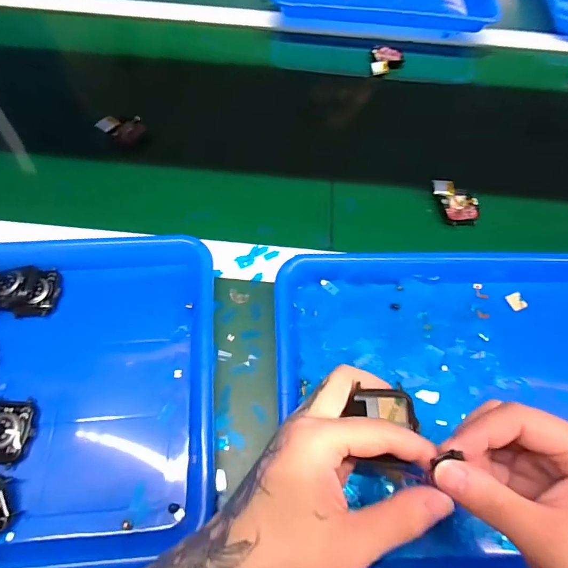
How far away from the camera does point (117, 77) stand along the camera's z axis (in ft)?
3.032

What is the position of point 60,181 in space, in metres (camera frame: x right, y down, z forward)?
(-0.578, -0.266, 0.996)

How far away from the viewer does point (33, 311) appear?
34.2cm

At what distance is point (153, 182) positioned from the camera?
1.131 meters

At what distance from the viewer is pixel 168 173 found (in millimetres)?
1124

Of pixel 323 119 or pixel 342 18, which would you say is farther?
pixel 323 119

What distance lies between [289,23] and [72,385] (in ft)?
1.886

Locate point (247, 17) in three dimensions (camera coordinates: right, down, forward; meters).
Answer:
(-0.056, -0.400, 0.575)

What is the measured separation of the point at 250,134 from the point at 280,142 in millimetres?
89

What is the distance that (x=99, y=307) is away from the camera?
1.162ft

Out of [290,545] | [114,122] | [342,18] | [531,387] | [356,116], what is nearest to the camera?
[290,545]

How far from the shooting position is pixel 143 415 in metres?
0.314

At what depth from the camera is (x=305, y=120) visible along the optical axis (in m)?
1.099

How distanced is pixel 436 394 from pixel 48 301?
34.0 centimetres

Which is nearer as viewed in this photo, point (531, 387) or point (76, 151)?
point (531, 387)

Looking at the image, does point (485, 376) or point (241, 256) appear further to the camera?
point (241, 256)

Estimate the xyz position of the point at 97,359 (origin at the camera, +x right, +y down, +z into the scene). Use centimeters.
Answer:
(-16.0, 6.4, 33.7)

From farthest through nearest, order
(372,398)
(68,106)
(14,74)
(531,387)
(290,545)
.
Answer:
(68,106)
(14,74)
(531,387)
(372,398)
(290,545)

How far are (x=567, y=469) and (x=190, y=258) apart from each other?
29.3cm

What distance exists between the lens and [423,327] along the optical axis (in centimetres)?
35.6

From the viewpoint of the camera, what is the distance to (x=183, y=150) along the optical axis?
109.8 centimetres

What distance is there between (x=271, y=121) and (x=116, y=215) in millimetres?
525

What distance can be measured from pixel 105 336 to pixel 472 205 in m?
0.389
